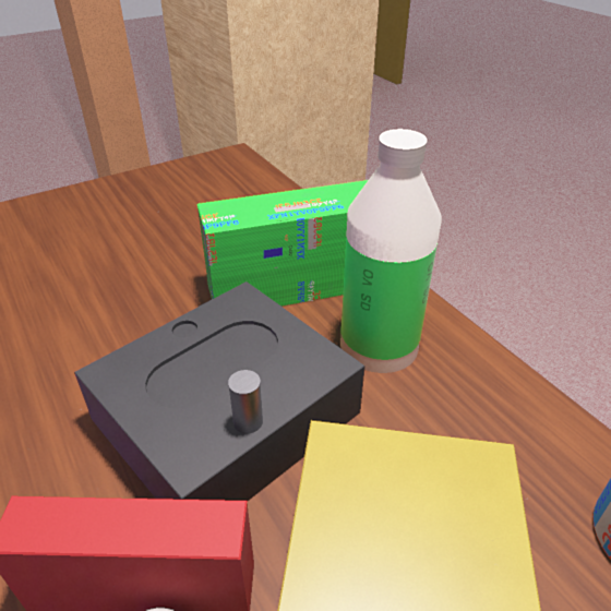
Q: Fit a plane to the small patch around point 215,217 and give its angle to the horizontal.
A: 0°
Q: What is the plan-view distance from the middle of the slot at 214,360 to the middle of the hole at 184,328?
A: 0.04 m
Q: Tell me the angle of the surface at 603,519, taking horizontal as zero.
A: 90°
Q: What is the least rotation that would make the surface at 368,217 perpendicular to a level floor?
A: 29°
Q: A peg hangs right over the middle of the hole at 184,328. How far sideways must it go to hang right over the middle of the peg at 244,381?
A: 0.10 m
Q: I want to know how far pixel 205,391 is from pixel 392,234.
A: 0.16 m
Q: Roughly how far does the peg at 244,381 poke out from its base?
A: 0.04 m
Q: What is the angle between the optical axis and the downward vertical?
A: 50°
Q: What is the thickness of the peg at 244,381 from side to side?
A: 0.02 m
